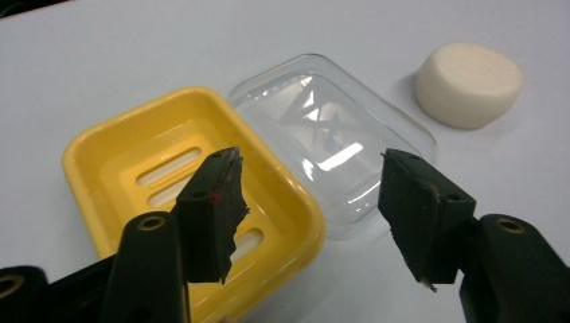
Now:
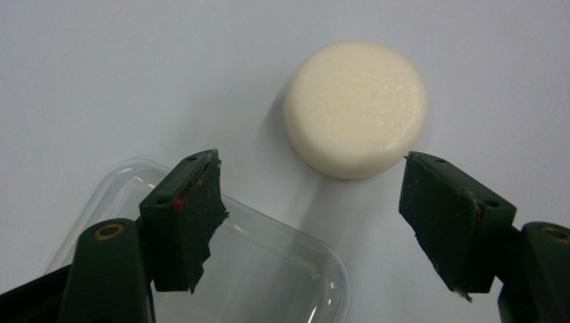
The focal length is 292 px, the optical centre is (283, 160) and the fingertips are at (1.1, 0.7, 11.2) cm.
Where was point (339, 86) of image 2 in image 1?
[464, 57]
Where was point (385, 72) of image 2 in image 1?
[497, 60]
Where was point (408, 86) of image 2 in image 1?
[510, 70]
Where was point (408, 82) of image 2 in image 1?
[511, 68]
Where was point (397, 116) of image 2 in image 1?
[502, 80]
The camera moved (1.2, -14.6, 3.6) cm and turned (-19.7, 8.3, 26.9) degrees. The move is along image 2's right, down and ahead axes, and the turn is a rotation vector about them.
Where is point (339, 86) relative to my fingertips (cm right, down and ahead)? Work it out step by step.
Match in image 1: (464, 57)
Lens distortion: small
Corrected for the turn = (464, 57) rotated by (19.7, -8.3, -26.9) degrees = (347, -143)
Parallax in y = -143 - 86 = -229 px
Pixels from centre = -143 - 160 = -303 px
Depth = (focal length * move down - pixels from centre * move ahead) / parallax = (292 * (-14.6) - (-303) * 3.6) / (-229) = (-4263.2 - (-1090.8)) / (-229) = -3172.4 / (-229) = 13.9 cm
Right of the camera = (x - centre x) * depth / focal length = (339 - 283) * 13.9 / 292 = 2.7 cm
Down from the camera = (y - centre y) * depth / focal length = (86 - 160) * 13.9 / 292 = -3.5 cm
Offset = (right, down, depth) - fingertips = (2.7, -3.5, 13.9) - (1.1, 0.7, 11.2) = (1.6, -4.2, 2.7) cm
Between the fingers? no
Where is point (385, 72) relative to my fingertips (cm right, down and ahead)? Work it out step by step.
Match in image 1: (497, 60)
Lens distortion: small
Corrected for the turn = (497, 60) rotated by (19.7, -8.3, -26.9) degrees = (382, -154)
Parallax in y = -154 - 72 = -226 px
Pixels from centre = -154 - 160 = -314 px
Depth = (focal length * move down - pixels from centre * move ahead) / parallax = (292 * (-14.6) - (-314) * 3.6) / (-226) = (-4263.2 - (-1130.4)) / (-226) = -3132.8 / (-226) = 13.9 cm
Right of the camera = (x - centre x) * depth / focal length = (385 - 283) * 13.9 / 292 = 4.9 cm
Down from the camera = (y - centre y) * depth / focal length = (72 - 160) * 13.9 / 292 = -4.2 cm
Offset = (right, down, depth) - fingertips = (4.9, -4.2, 13.9) - (1.1, 0.7, 11.2) = (3.8, -4.9, 2.7) cm
Between the fingers? no
